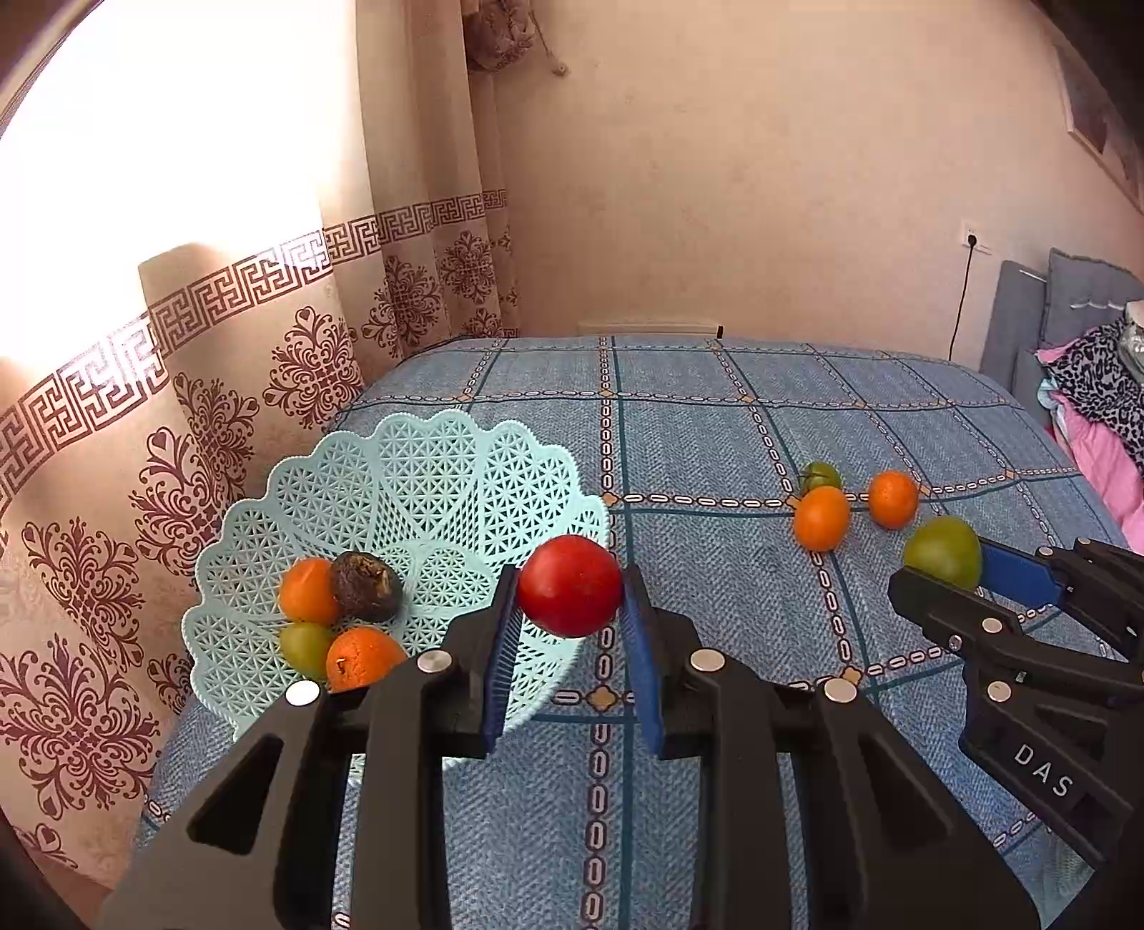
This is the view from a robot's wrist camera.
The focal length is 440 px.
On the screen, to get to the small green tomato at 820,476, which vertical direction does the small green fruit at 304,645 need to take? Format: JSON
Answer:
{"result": "up"}
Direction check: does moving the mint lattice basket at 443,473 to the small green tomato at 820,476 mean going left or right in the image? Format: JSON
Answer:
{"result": "right"}
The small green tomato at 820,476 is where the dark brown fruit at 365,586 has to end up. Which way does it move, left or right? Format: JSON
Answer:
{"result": "right"}
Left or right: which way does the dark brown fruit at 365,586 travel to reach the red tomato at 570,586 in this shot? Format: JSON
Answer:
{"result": "right"}
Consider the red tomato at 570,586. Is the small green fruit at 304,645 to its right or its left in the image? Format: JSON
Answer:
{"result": "left"}
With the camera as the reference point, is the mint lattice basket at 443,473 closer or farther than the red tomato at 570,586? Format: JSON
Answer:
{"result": "farther"}
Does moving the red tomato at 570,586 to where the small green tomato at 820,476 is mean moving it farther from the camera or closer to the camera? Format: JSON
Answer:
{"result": "farther"}
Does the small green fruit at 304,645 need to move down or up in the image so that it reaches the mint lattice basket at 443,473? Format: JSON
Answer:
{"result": "up"}
